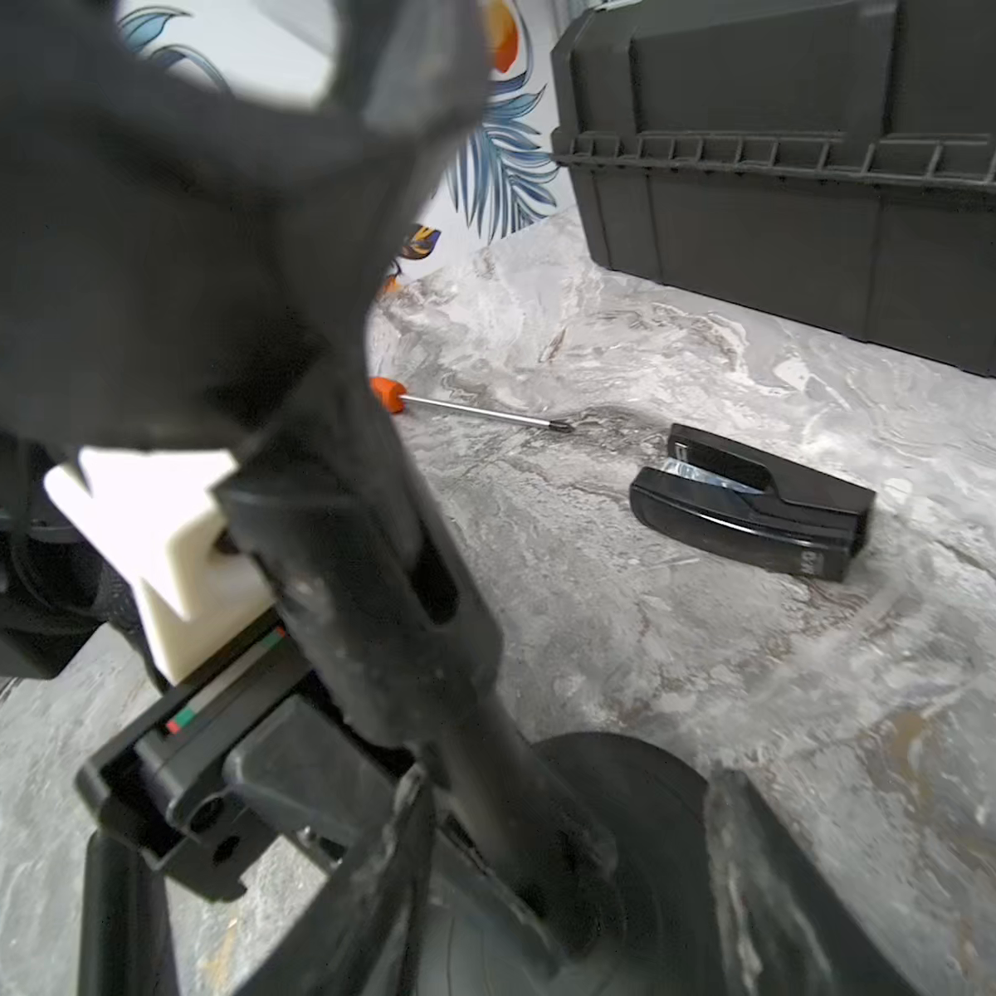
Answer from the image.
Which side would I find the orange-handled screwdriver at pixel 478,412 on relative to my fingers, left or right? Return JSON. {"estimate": "left"}
